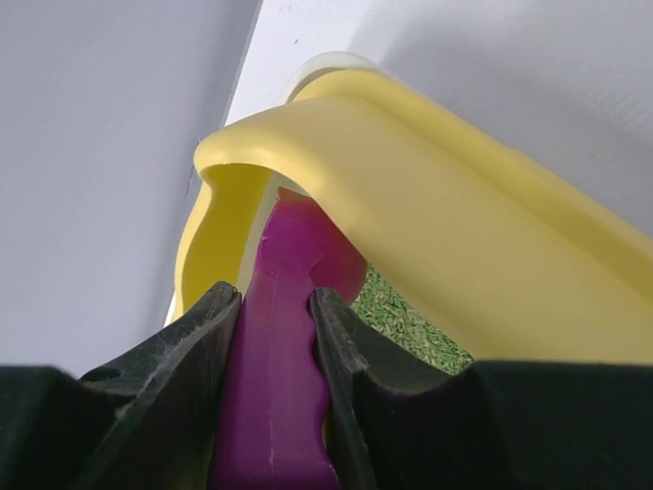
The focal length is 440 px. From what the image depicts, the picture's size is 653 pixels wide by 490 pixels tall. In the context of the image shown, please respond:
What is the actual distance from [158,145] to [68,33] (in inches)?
6.40

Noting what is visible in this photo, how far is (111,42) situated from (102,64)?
24mm

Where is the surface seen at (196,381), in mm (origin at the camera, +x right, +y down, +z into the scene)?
(-25, 26, 83)

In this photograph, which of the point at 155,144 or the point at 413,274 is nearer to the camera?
the point at 413,274

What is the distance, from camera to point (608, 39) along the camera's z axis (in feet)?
0.716

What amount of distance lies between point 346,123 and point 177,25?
12.31 inches

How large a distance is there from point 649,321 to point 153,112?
472mm

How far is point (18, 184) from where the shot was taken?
0.439 meters

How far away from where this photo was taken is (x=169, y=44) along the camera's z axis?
0.425 metres

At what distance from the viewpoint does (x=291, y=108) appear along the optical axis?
7.92 inches

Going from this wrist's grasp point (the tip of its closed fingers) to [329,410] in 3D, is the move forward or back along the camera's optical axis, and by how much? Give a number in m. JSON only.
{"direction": "back", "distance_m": 0.053}

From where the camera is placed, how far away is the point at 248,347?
0.358 feet

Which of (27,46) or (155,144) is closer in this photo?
(27,46)

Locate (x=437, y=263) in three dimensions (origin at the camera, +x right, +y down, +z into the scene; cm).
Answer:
(3.4, 0.6, 14.3)

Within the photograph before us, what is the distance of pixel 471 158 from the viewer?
0.602 ft

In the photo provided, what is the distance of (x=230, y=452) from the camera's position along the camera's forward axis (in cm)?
8.1

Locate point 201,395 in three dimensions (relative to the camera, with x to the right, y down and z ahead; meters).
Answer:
(-0.025, 0.030, 0.087)

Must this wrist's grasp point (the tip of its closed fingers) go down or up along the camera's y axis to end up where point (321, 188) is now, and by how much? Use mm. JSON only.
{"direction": "up", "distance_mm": 39}

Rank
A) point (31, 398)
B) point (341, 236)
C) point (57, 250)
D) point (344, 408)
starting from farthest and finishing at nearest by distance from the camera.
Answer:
1. point (57, 250)
2. point (341, 236)
3. point (344, 408)
4. point (31, 398)

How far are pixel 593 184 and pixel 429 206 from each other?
12.1cm

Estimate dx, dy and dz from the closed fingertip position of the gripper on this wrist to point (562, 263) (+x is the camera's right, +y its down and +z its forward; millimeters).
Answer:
(95, -11, 3)

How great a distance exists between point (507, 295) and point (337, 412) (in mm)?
76

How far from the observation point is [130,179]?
522 millimetres

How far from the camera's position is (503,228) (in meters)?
0.158

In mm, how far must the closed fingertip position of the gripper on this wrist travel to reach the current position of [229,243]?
162

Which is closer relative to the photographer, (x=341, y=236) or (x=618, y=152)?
(x=341, y=236)

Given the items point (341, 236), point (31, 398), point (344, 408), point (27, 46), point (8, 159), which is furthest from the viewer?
point (8, 159)
